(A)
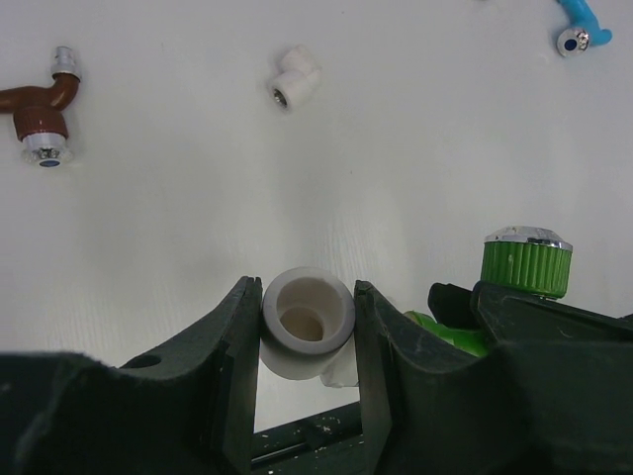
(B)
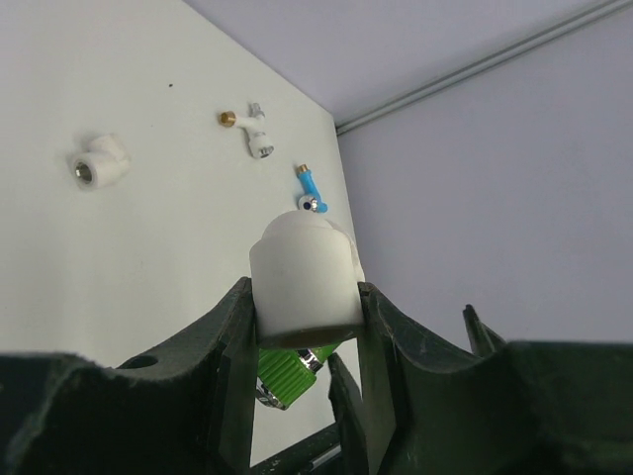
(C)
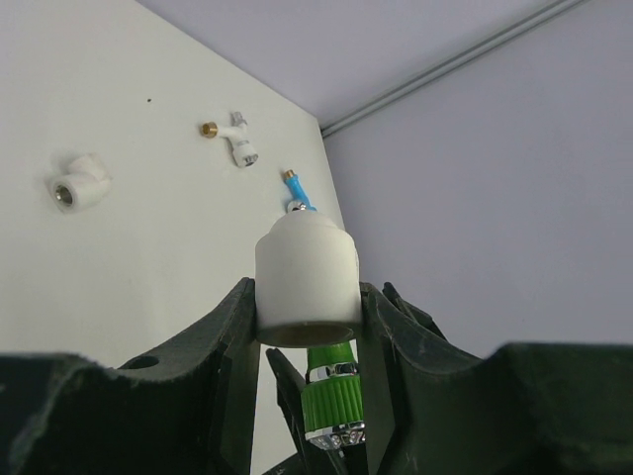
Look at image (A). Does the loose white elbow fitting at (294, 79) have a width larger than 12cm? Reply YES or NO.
NO
